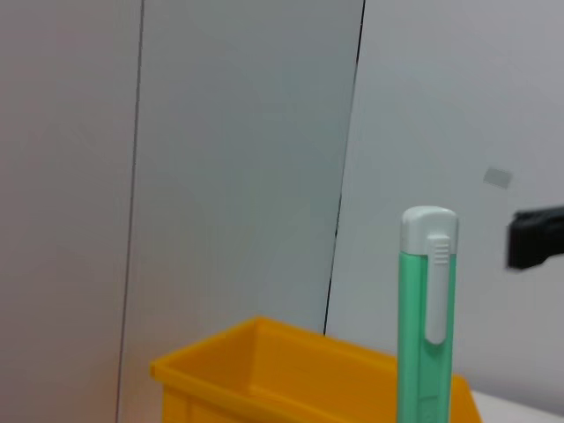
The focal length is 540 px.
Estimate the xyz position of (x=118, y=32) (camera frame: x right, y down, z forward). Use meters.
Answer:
(-0.108, -0.125, 0.372)

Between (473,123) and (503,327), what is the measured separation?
260mm

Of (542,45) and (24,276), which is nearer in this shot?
(24,276)

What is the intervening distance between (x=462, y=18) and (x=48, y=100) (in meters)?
0.54

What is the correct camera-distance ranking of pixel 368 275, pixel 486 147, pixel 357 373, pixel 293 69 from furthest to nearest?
pixel 368 275 > pixel 486 147 > pixel 293 69 > pixel 357 373

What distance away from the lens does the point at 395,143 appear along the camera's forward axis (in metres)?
0.73

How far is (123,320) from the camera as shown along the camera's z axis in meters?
0.42

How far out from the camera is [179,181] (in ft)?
1.48

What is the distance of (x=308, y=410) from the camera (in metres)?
0.45

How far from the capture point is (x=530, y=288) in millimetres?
667

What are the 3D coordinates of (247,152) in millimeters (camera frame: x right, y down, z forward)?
(-29, -62, 535)

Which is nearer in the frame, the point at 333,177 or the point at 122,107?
the point at 122,107

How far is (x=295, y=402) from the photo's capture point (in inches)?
18.13

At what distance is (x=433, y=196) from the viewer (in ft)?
2.33

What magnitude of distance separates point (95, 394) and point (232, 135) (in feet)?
0.82

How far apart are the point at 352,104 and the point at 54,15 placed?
19.27 inches

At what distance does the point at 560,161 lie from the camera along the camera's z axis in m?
0.64

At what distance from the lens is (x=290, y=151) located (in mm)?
615

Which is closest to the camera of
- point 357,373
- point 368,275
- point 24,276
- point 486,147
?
point 24,276

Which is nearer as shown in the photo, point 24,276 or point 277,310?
point 24,276

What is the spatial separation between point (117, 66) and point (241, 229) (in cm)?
22.1

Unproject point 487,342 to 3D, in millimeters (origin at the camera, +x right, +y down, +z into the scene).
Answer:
(272, 165, 695)

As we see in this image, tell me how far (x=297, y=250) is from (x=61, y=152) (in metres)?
0.38
